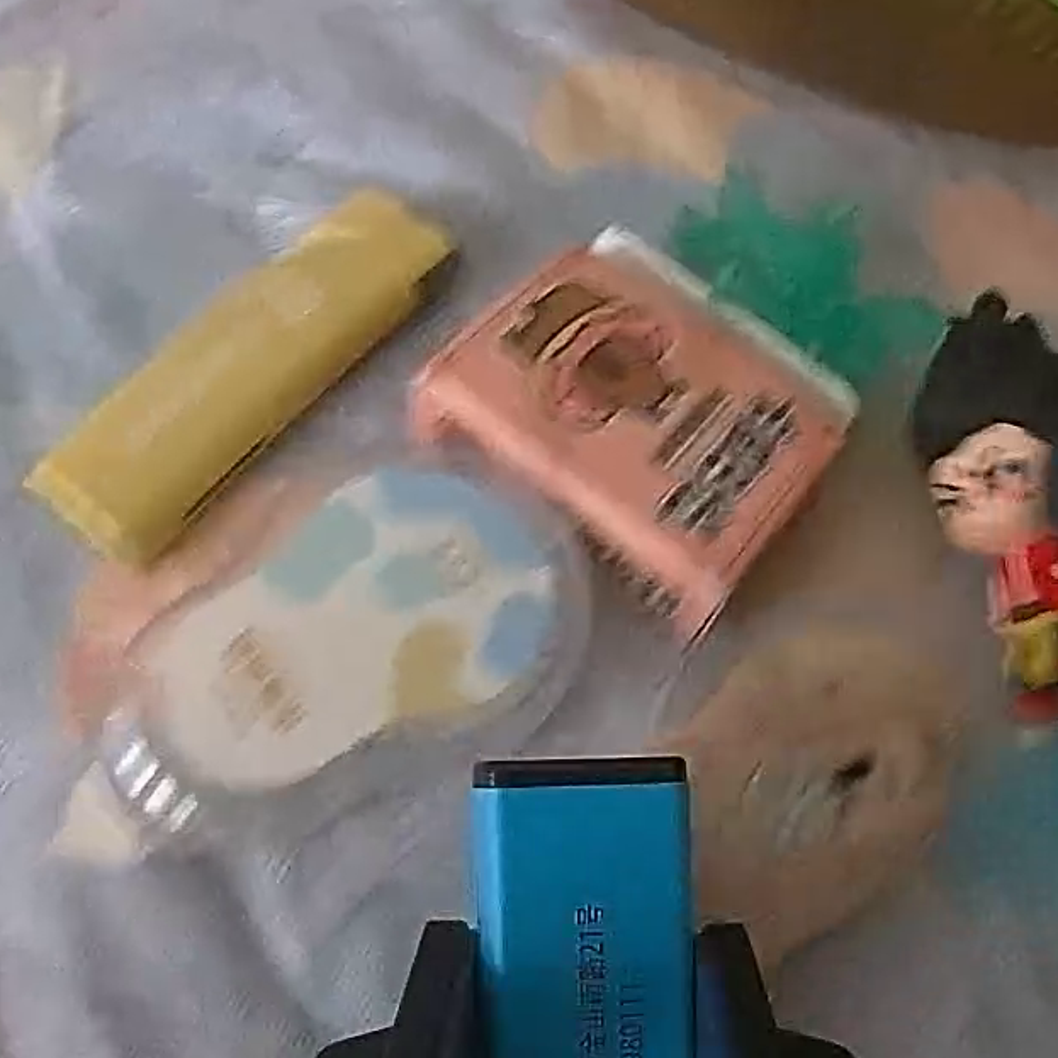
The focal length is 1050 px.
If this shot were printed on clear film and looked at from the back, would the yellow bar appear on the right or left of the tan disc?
Right
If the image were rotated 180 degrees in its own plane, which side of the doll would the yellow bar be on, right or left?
Right
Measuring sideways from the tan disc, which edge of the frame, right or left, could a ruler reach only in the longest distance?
Left
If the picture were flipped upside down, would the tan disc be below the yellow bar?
No
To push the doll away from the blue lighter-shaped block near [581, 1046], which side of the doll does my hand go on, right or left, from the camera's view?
Left
